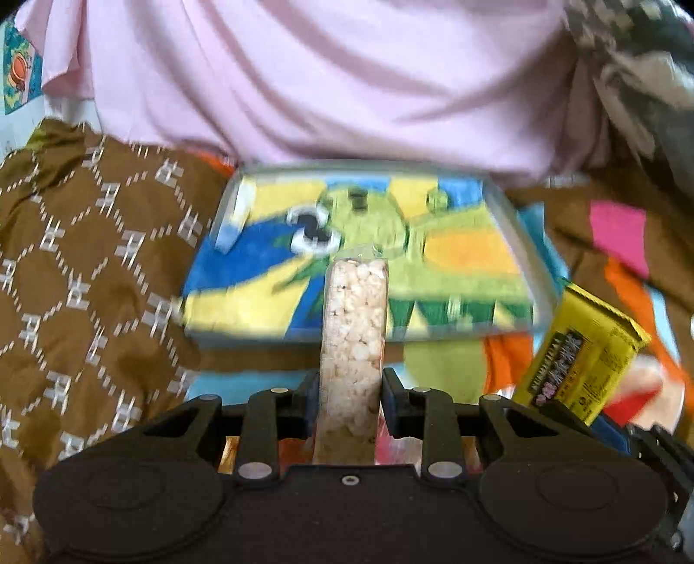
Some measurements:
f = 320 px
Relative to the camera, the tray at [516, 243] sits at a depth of 35.2 cm.
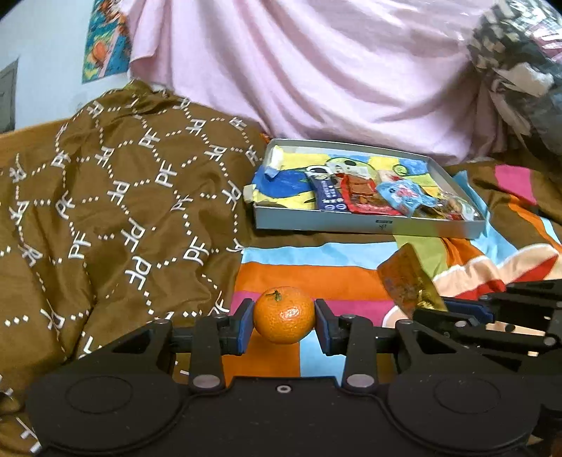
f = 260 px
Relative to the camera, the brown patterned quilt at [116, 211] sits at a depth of 26.2 cm.
